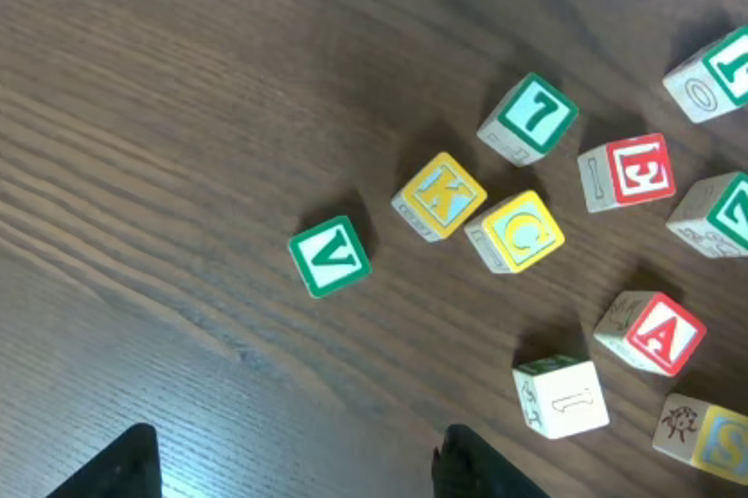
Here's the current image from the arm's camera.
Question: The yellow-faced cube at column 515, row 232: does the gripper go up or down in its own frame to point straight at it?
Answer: Move the gripper down.

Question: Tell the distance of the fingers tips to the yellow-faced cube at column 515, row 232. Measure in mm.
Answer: Roughly 208mm.

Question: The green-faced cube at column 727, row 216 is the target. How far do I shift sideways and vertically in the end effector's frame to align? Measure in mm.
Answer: You'd move 204mm to the right and 32mm down.

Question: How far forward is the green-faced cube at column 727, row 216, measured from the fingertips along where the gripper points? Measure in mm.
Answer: About 181mm along the axis.

